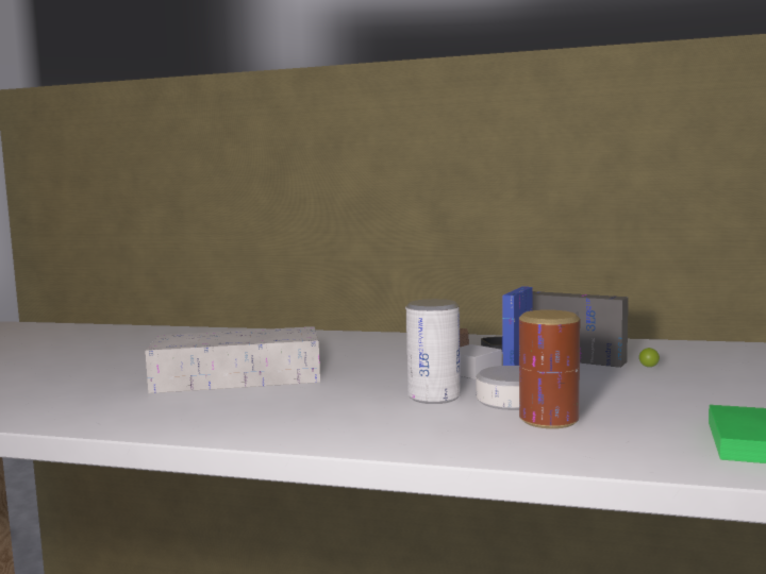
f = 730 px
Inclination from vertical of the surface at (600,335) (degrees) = 0
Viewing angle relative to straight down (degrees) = 82
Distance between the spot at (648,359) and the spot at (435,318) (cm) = 35
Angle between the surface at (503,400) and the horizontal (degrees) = 90
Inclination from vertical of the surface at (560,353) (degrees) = 0
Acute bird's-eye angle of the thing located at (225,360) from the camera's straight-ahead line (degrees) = 82
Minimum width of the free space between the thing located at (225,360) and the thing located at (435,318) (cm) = 14
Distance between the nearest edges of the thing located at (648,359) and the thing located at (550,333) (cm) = 25
